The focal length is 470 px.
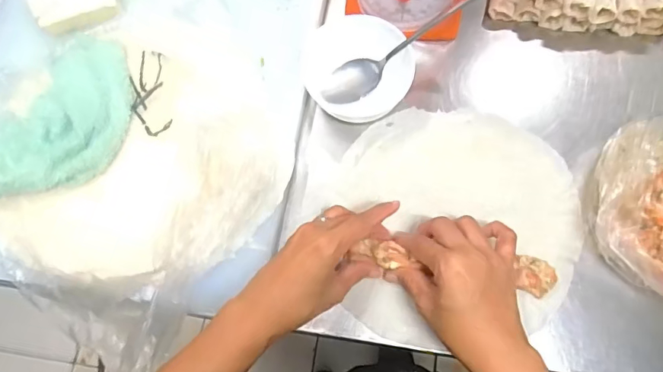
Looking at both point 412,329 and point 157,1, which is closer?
point 412,329

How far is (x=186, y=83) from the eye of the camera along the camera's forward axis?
0.436 metres

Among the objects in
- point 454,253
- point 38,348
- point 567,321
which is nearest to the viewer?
point 454,253

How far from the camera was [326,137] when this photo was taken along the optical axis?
462 millimetres

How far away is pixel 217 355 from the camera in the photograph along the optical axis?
0.342 metres

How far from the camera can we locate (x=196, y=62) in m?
0.446

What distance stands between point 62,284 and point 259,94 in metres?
0.232

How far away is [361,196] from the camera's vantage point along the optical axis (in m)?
0.452

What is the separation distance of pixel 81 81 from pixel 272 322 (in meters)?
0.279

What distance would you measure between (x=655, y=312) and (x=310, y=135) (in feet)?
1.161

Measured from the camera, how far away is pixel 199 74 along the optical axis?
0.442m

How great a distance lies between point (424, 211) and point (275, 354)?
0.907m

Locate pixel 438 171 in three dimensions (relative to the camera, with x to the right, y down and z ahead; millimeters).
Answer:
(105, -15, 453)

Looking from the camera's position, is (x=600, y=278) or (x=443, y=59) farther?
(x=443, y=59)

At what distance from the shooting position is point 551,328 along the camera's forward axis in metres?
0.407

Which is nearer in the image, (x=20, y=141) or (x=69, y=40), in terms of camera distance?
(x=20, y=141)

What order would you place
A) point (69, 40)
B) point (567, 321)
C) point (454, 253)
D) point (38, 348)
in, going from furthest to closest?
point (38, 348) → point (69, 40) → point (567, 321) → point (454, 253)

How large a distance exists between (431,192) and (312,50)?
18.6 centimetres

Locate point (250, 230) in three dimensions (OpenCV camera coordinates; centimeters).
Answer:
(-7.1, 3.9, 42.1)

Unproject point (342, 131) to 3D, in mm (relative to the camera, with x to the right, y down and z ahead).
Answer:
(11, -54, 462)

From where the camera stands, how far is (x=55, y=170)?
40.3 centimetres

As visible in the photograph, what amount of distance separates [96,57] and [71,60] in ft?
0.067

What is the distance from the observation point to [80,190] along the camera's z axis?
41.9 cm
